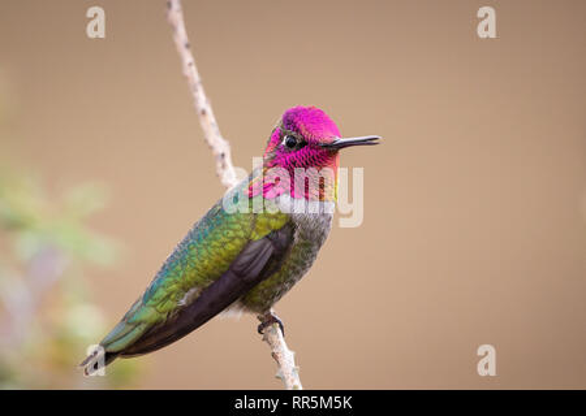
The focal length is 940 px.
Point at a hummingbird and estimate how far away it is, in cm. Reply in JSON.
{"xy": [244, 242], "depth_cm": 24.7}
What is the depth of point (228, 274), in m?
0.245
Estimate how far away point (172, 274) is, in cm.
24.7
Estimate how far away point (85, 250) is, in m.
0.282
